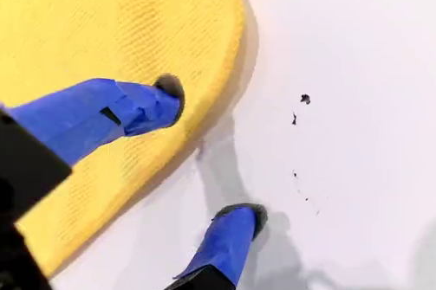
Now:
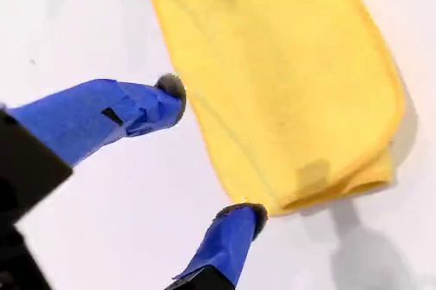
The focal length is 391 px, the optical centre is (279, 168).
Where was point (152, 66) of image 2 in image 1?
out of view
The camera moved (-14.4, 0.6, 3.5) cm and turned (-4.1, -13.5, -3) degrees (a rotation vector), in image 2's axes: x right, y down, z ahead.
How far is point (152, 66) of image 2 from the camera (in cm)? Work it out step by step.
Same point in image 1: out of view, so can't triangulate
Depth ≈ 30.6 cm
